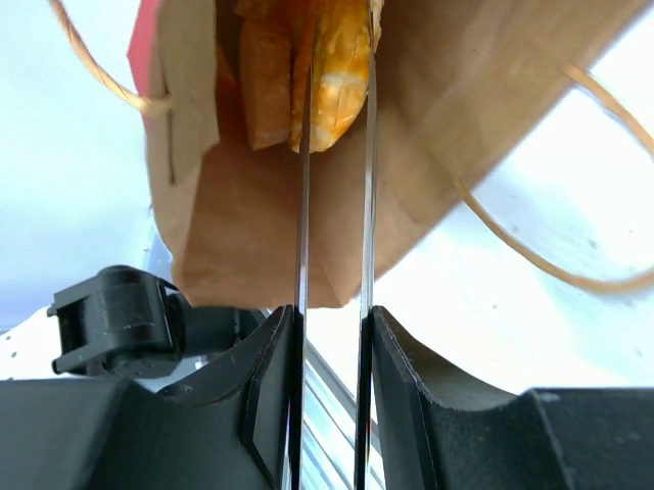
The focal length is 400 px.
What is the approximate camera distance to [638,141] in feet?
0.56

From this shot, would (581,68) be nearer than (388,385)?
No

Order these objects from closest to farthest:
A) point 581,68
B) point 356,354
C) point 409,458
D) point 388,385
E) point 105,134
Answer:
point 409,458
point 388,385
point 581,68
point 356,354
point 105,134

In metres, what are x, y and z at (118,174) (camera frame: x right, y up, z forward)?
(-0.302, 0.108, 0.554)

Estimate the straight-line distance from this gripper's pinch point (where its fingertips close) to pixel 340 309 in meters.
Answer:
0.16

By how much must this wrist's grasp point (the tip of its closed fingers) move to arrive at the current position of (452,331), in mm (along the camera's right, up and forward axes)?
(70, -29, 86)

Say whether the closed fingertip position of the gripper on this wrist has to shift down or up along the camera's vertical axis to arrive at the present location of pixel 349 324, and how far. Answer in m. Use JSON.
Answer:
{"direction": "down", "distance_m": 0.036}

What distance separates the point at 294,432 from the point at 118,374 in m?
0.25

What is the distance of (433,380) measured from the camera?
8.1 cm

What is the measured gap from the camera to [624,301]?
173mm

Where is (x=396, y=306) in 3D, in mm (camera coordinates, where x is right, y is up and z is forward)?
(41, -37, 267)

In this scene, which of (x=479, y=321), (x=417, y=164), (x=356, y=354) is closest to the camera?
(x=479, y=321)

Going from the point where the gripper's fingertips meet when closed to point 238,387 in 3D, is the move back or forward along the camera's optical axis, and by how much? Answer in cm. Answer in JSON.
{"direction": "back", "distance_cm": 7.5}

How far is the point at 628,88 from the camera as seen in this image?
0.17 m

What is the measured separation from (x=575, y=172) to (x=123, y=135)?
0.54m

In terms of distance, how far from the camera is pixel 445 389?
75 mm

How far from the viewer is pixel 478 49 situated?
21.6 cm

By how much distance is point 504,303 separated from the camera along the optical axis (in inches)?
8.37

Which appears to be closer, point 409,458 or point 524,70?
point 409,458

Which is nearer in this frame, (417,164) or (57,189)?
(417,164)

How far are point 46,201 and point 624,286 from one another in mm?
618

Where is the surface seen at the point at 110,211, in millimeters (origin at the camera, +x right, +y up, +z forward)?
(-325, 57, 577)

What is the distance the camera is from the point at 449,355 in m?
0.24

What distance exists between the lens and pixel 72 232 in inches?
22.08

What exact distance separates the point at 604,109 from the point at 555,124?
21 mm

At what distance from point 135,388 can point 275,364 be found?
0.06m

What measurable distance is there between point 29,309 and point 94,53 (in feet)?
1.24
